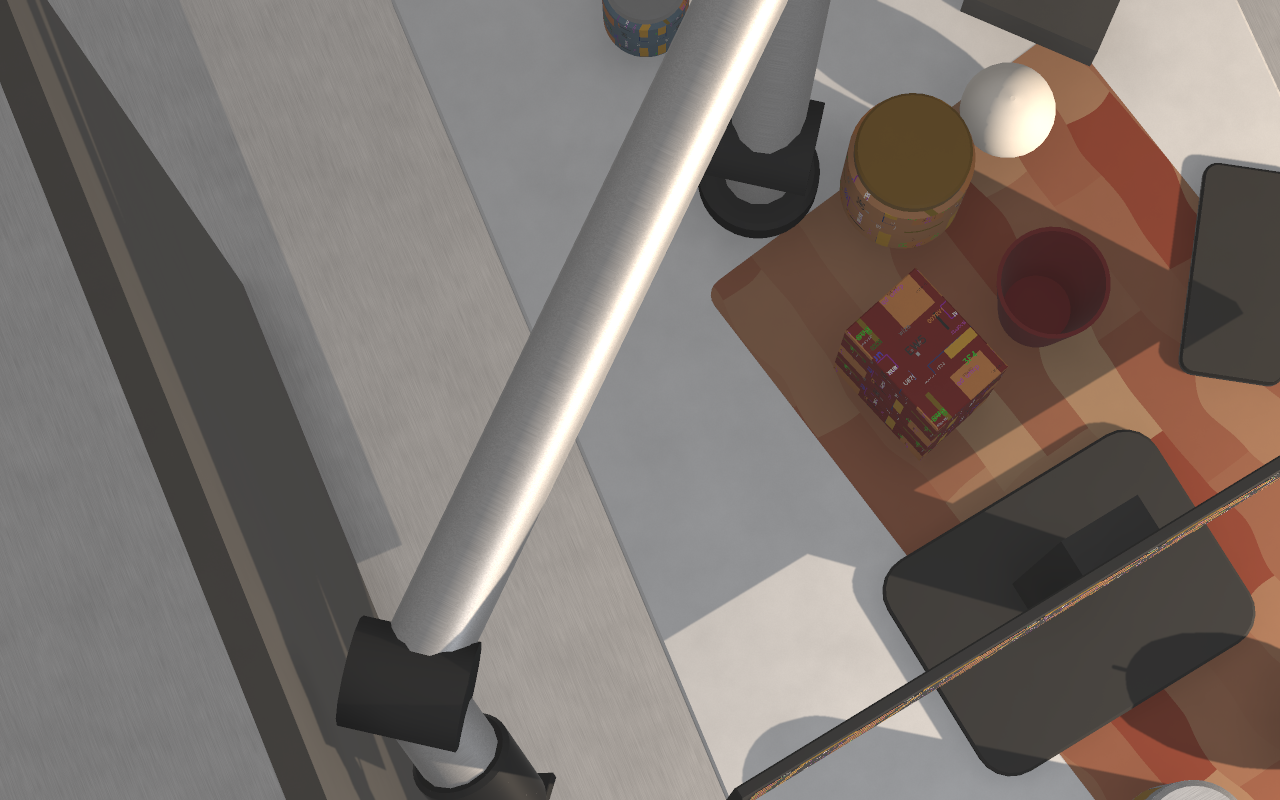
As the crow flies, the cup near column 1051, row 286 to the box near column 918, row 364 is 0.2 metres.
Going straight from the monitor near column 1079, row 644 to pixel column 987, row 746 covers 0.1 metres.
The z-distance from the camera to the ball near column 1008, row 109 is 2.2 metres.
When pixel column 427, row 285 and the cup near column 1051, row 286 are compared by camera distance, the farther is pixel column 427, row 285.
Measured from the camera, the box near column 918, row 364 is 2.1 metres away.
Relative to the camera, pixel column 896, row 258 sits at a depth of 2.2 metres.
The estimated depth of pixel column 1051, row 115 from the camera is 2.2 metres.
